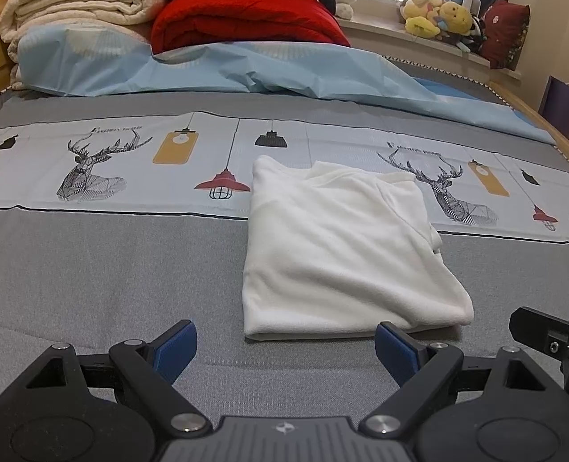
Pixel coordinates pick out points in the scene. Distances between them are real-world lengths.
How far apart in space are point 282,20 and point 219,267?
2.381 ft

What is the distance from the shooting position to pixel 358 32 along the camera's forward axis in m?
1.230

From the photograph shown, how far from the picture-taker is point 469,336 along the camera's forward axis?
1.058ft

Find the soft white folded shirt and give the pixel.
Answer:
[341,251]

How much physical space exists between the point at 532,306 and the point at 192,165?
0.560m

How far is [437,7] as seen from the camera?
1212mm

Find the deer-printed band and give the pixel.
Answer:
(118, 170)

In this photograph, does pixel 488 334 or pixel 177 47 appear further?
pixel 177 47

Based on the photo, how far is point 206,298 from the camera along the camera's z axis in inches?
13.23

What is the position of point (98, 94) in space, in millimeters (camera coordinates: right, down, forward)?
(-513, -384, 763)

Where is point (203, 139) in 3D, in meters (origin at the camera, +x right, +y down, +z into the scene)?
(-0.149, -0.169, 0.587)

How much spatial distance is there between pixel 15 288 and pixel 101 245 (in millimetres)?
132

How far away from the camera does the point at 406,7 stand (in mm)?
1270

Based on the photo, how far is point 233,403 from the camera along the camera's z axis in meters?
0.256

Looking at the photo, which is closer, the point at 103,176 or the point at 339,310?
the point at 339,310

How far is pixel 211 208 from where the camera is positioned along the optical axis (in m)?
0.443

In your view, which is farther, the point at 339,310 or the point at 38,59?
the point at 38,59

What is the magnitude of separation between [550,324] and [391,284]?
20.6 centimetres

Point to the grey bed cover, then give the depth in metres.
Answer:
(73,268), 0.343 metres

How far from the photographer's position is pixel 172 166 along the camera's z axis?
0.514 m
